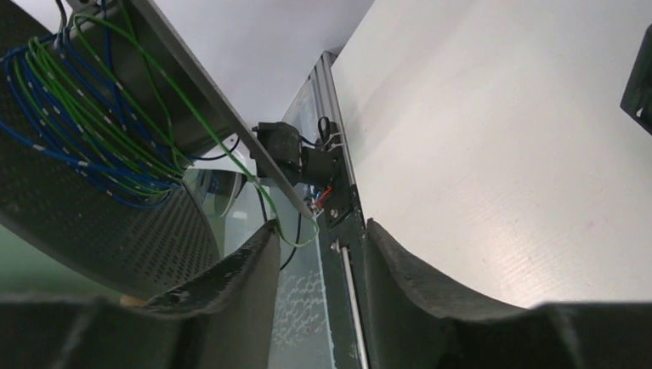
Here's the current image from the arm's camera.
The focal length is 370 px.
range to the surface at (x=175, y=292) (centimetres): 8
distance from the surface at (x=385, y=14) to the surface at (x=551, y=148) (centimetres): 41
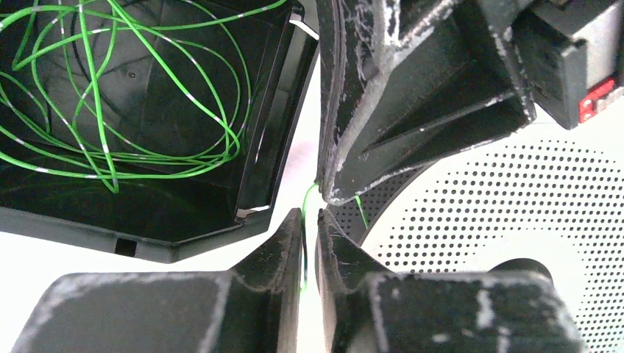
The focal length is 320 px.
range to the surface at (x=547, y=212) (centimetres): 16
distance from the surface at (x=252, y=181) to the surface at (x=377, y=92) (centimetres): 9
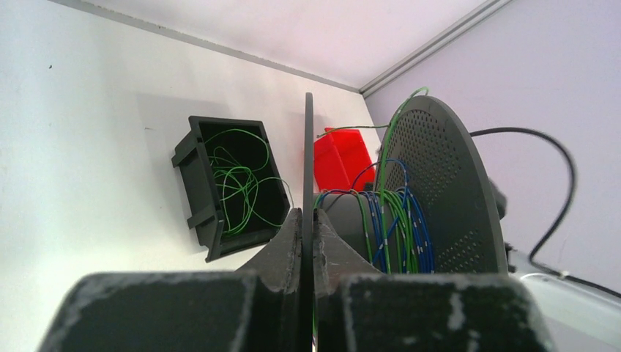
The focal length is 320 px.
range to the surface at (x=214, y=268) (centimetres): 43
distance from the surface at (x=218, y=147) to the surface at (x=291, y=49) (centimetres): 33
